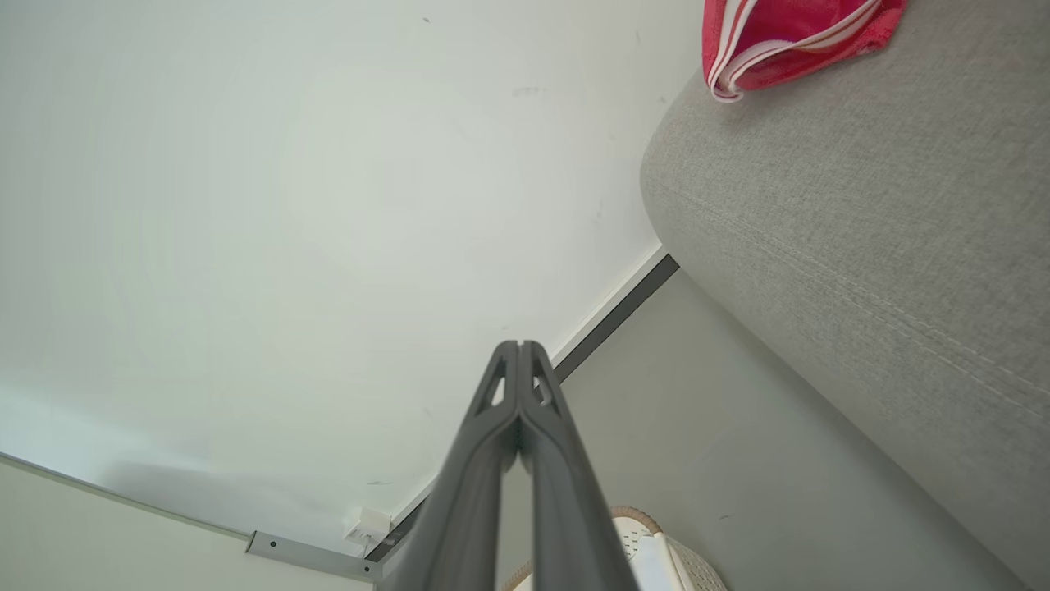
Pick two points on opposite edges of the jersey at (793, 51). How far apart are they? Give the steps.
Actual size ≈ 9.7 cm
Endpoints: (702, 51), (874, 51)
Apparent size = 874 - 702 = 172 px
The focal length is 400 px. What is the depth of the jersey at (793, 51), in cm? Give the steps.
Distance = focal length × actual size / apparent size = 400 × 9.7 / 172 = 22.6 cm
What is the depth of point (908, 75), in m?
0.19
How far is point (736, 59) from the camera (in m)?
0.25
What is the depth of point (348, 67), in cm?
55.2
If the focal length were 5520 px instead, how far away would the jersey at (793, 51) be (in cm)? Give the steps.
Distance = focal length × actual size / apparent size = 5520 × 9.7 / 172 = 311.3 cm
